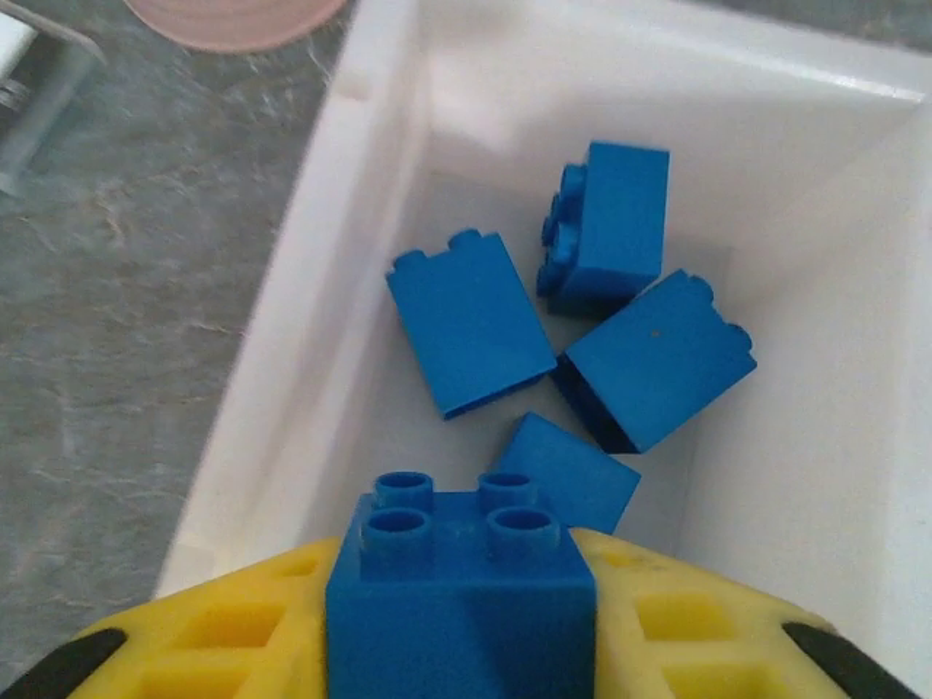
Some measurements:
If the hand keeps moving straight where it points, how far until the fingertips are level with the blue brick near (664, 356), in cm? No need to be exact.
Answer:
6cm
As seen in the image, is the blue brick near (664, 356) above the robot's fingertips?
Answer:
yes
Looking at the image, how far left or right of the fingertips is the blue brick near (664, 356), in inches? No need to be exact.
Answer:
right 2in
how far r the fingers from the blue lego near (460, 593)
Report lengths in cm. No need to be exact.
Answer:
3cm
